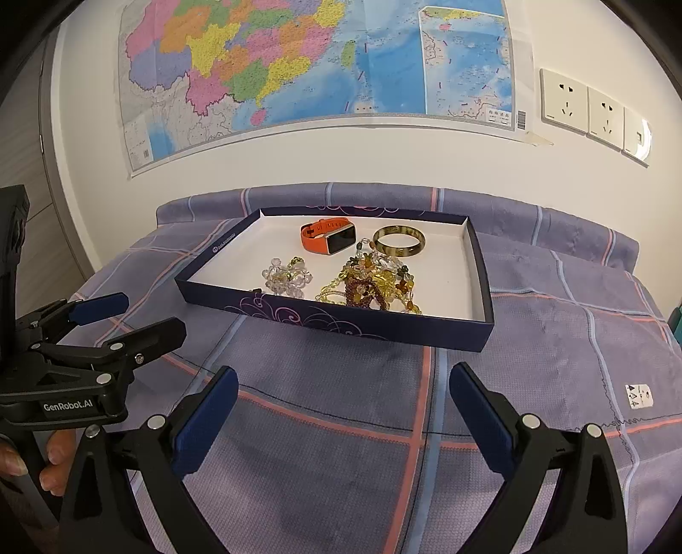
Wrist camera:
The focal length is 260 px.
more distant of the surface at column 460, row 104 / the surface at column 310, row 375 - The surface at column 460, row 104
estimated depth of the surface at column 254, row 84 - 32cm
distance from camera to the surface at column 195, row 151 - 43cm
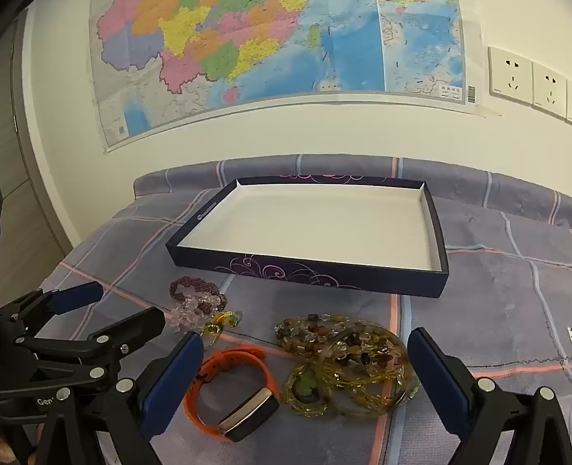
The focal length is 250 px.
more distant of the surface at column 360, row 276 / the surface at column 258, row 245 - The surface at column 258, row 245
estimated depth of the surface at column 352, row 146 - 40cm
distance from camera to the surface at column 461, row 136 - 31cm
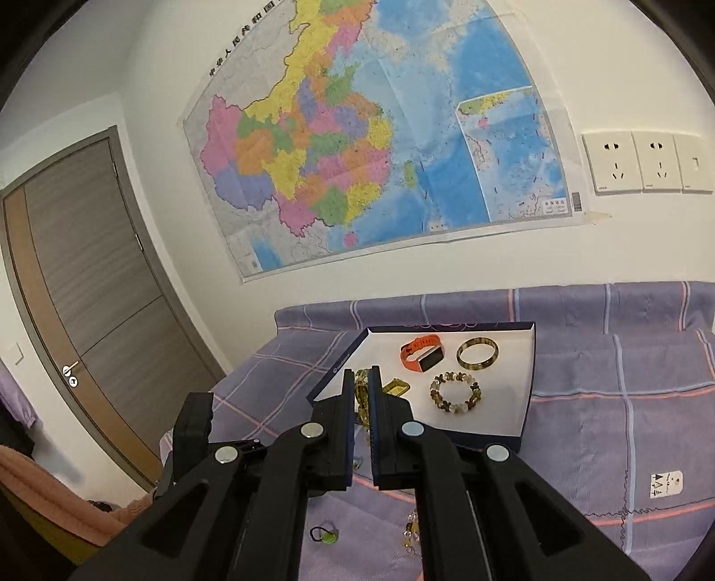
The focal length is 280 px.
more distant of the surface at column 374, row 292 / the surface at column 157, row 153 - The surface at column 157, row 153
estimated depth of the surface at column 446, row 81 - 28cm
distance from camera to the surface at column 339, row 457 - 7cm
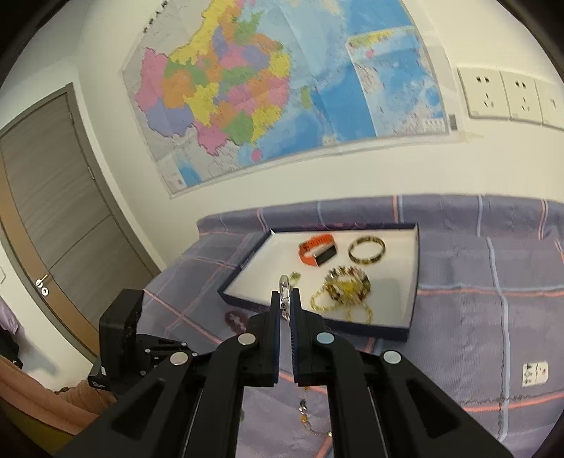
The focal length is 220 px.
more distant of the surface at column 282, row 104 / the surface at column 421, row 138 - The surface at column 282, row 104
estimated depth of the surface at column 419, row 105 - 24cm
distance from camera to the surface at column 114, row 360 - 13cm
